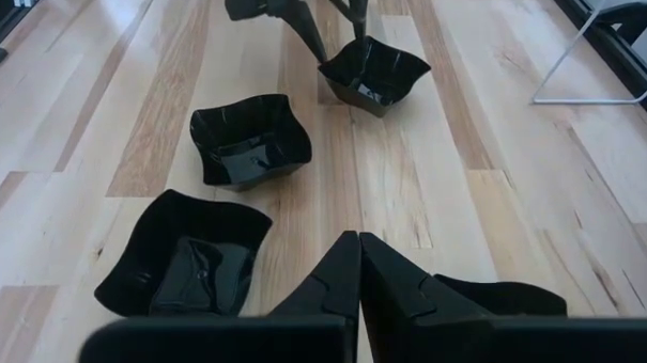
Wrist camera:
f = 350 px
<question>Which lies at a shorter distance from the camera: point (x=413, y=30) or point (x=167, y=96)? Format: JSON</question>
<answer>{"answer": "point (x=167, y=96)"}</answer>
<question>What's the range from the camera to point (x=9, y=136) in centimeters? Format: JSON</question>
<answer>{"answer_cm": 32.0}</answer>
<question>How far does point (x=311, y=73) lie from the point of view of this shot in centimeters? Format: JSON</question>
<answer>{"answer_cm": 39.3}</answer>
